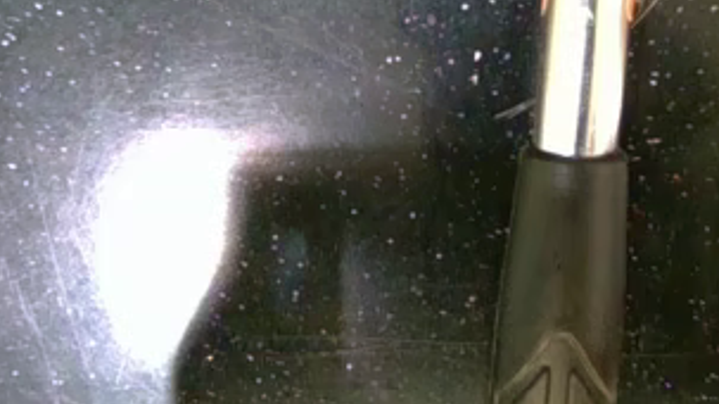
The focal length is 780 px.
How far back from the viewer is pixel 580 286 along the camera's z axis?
87 mm

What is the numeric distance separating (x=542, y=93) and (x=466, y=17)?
0.048ft

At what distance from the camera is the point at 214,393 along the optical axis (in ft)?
0.367

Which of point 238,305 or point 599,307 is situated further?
point 238,305

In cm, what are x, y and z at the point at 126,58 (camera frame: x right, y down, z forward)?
(-2.8, -1.8, 10.4)

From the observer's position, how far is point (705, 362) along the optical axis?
9.8 centimetres

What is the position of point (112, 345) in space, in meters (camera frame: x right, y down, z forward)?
(-0.033, 0.020, 0.113)

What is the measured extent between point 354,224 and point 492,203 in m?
0.018

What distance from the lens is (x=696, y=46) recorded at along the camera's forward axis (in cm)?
9.0

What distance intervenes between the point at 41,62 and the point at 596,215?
0.233 feet

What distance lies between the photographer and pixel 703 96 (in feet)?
0.299

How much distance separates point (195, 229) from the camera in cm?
10.7

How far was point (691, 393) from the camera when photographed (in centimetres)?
10.0

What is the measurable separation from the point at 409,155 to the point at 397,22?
0.054 feet

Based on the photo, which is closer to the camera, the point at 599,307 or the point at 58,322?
the point at 599,307

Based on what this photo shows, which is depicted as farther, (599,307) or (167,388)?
(167,388)

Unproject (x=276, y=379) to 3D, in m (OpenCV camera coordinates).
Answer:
(-0.011, 0.024, 0.110)

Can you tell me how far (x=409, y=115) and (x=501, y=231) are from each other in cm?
1.9

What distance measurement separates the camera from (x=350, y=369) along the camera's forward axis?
0.108 metres

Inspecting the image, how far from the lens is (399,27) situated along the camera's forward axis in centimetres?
9.6
